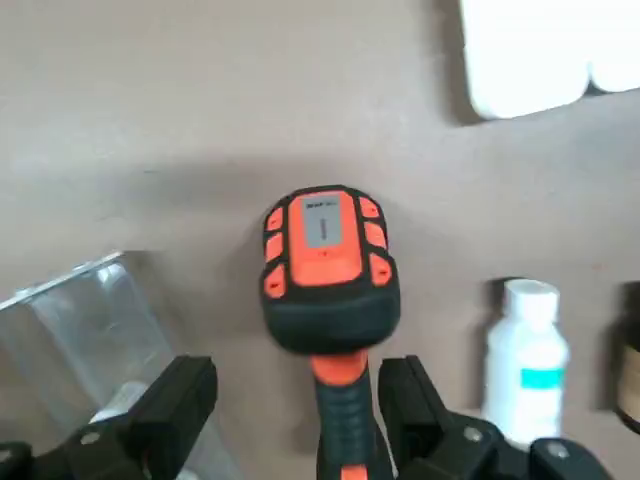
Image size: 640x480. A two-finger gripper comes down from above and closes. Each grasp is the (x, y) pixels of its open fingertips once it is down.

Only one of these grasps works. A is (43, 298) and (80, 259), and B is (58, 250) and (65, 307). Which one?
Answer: B

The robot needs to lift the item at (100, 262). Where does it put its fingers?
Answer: [[54, 258], [75, 293]]

